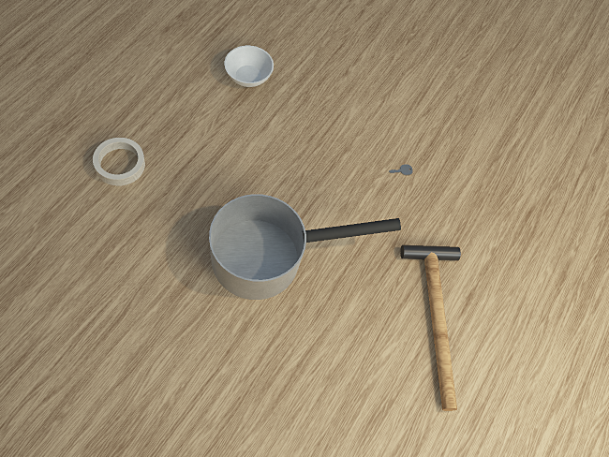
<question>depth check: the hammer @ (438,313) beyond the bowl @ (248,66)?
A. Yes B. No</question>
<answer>B. No</answer>
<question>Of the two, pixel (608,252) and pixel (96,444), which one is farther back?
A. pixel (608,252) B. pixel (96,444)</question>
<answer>A. pixel (608,252)</answer>
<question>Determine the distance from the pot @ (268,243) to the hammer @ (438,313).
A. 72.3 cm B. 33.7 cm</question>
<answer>B. 33.7 cm</answer>
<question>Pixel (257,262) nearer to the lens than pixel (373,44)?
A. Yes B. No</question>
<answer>A. Yes</answer>
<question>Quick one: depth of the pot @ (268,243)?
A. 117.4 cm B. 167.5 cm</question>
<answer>A. 117.4 cm</answer>
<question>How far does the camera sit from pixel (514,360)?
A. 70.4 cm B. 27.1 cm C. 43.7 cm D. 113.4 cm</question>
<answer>D. 113.4 cm</answer>
